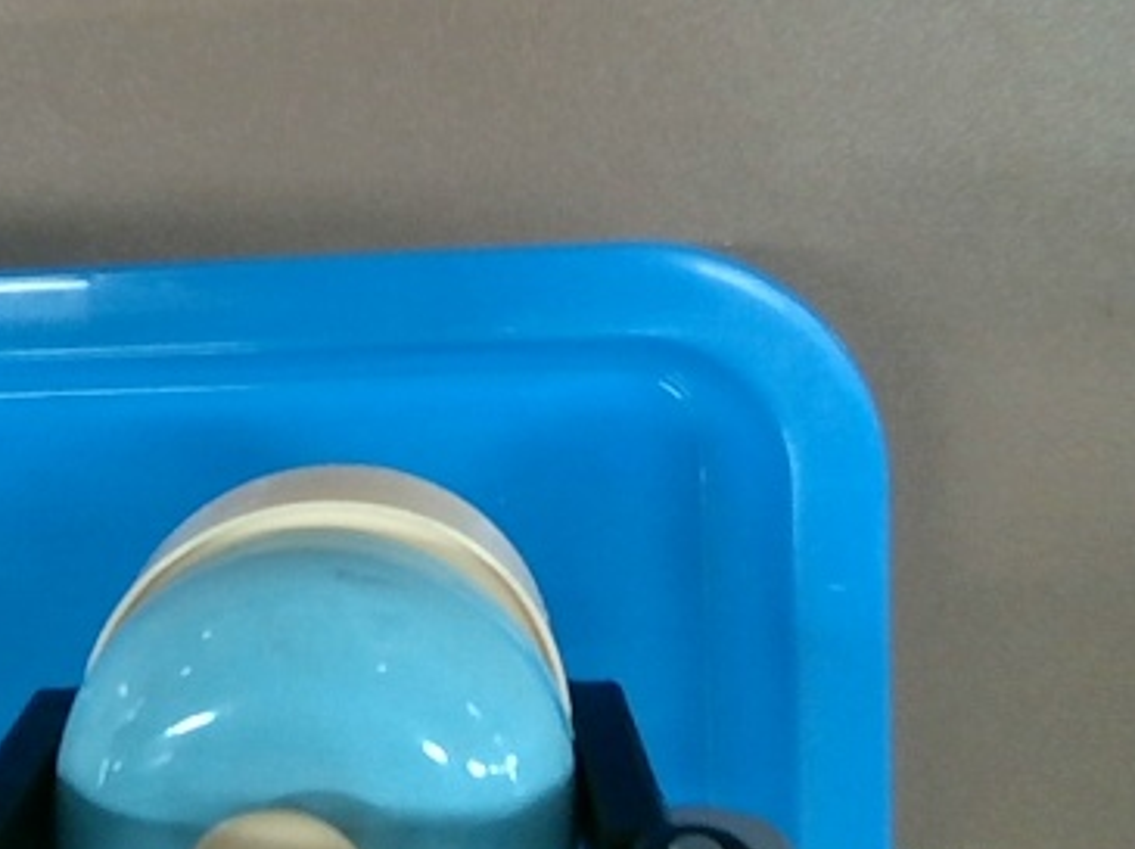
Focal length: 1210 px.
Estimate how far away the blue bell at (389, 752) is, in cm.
13.0
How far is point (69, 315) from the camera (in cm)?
18.6
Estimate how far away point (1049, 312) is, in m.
0.198
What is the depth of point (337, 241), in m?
0.212
